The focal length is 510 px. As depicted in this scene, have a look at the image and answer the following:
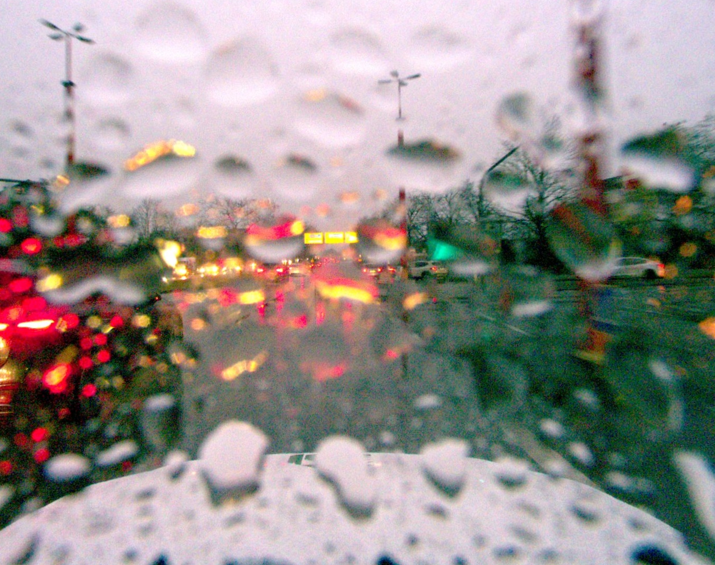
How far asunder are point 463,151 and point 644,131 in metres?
20.5

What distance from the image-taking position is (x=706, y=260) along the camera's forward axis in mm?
45237

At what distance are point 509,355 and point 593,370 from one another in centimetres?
153

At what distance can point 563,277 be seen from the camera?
22.1ft

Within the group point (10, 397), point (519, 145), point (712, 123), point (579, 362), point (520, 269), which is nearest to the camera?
point (10, 397)

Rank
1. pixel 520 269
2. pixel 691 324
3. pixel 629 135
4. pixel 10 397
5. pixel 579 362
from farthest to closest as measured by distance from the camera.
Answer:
pixel 520 269 > pixel 691 324 > pixel 629 135 > pixel 579 362 > pixel 10 397

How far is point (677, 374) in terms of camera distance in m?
6.97

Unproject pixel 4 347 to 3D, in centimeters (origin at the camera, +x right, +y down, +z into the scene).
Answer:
(-261, 47, 360)

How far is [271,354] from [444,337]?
3697 millimetres

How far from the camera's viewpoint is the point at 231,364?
7.52 metres

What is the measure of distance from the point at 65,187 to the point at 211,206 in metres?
36.1

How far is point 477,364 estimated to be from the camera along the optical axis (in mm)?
7414

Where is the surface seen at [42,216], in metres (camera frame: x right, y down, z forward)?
(-14.12, -2.94, 21.67)

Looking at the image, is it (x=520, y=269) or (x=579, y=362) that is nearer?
(x=579, y=362)

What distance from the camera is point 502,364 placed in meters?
7.36

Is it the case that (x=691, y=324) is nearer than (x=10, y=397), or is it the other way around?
(x=10, y=397)

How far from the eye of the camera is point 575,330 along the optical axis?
21.5 feet

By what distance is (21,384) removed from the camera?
3673 mm

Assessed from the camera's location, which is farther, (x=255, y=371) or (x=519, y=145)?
(x=519, y=145)

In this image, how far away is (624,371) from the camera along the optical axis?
667cm

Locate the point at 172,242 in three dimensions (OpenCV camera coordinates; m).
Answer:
(-9.90, -2.10, 26.23)

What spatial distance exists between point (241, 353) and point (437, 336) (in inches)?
173

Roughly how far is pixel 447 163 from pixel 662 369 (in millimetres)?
24917
